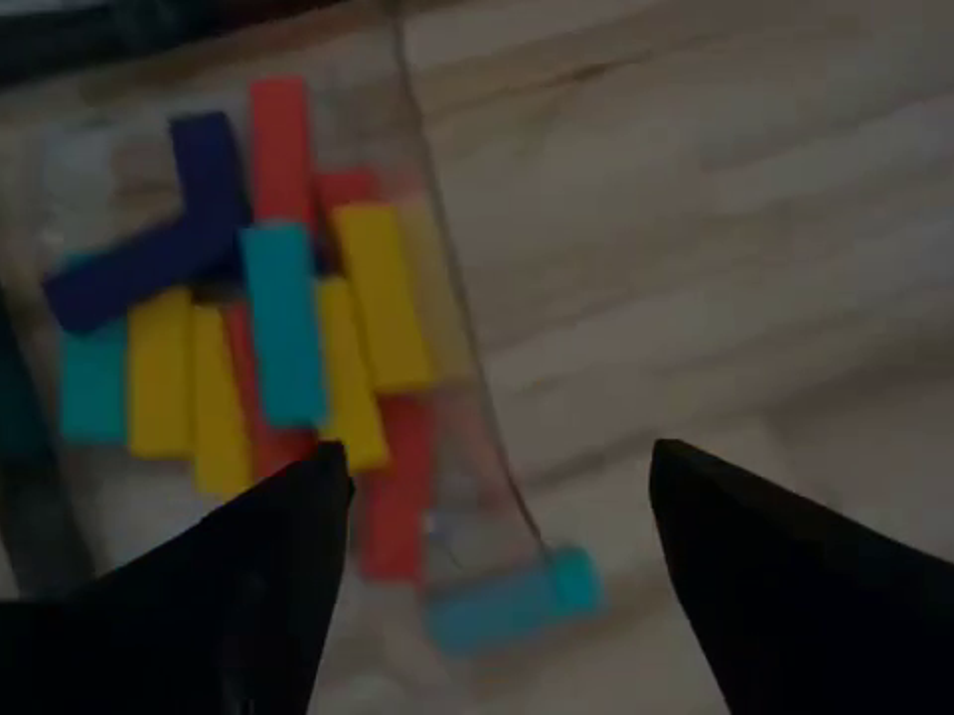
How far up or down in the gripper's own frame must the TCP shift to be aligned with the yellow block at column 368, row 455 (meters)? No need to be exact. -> 0.06 meters down
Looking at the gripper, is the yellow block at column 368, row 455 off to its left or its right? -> left
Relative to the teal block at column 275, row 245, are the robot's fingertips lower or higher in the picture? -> lower
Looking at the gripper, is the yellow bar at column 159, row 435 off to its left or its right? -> left
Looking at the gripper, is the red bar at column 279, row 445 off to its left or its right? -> left
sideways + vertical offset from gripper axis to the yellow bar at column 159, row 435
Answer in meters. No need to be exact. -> 0.13 meters left, 0.06 meters down
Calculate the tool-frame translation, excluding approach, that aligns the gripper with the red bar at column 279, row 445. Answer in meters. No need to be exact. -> 0.08 meters left, 0.06 meters down
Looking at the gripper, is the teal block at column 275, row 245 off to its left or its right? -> left
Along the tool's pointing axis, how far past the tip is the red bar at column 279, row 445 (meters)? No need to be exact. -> 0.13 meters
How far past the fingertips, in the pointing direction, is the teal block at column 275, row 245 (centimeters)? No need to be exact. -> 15 centimeters
